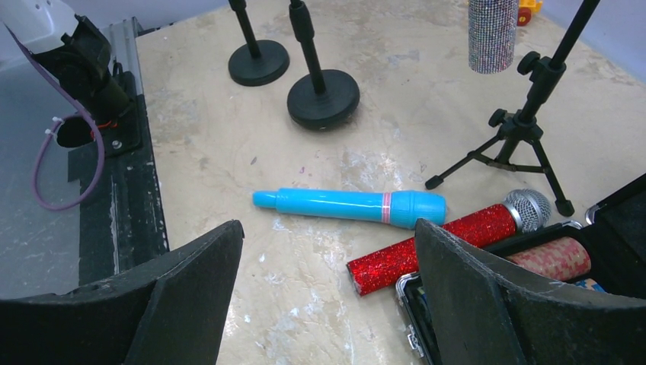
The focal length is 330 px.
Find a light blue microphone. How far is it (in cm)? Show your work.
Position in the image: (395, 208)
Edge pixels: (257, 206), (444, 211)
Apparent size = √((444 − 257)² + (211 − 206)²) = 187 px
Actual size ≈ 22.7 cm
Depth = focal length × actual size / apparent size = 330 × 22.7 / 187 = 40.1 cm
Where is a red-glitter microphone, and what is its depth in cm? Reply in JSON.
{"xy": [521, 214], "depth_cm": 34.9}
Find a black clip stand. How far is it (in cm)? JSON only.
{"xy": [519, 129], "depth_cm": 34.7}
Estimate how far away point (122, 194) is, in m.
0.468
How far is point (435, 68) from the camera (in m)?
0.537
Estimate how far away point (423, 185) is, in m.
0.427
